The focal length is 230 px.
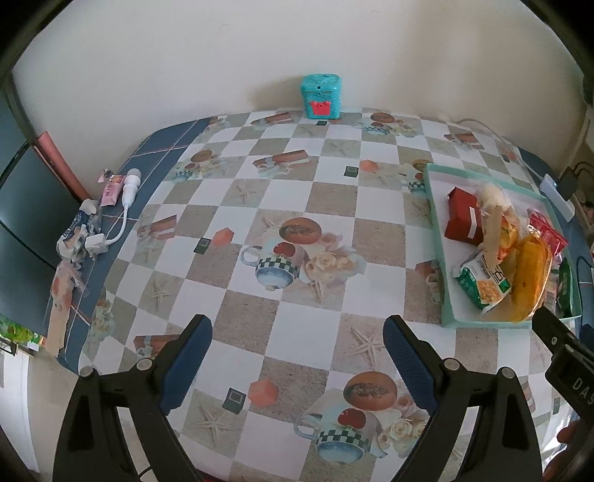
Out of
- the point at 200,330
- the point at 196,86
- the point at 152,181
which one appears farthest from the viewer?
the point at 196,86

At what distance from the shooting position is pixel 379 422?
16.2 cm

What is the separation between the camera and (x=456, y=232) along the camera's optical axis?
235 mm

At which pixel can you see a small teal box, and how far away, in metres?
[321, 95], 0.365 metres

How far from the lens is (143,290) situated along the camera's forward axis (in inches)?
10.75

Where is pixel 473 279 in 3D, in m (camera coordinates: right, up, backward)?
(0.190, -0.026, -0.189)

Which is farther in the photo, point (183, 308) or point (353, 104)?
point (353, 104)

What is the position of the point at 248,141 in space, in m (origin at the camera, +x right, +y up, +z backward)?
(-0.097, 0.232, -0.415)

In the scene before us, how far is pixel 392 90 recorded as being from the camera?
373 millimetres

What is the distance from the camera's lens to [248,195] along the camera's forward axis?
331 mm

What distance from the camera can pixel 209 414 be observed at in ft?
0.600

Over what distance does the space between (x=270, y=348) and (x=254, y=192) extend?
22.3cm

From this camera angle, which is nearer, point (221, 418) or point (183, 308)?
point (221, 418)

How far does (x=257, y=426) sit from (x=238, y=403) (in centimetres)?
3.1

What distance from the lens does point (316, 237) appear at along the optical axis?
0.276 meters

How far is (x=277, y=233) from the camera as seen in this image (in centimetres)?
28.7

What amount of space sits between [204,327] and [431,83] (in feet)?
1.892

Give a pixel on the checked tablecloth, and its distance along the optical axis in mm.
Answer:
(297, 208), 304 mm

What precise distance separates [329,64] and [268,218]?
38.2cm
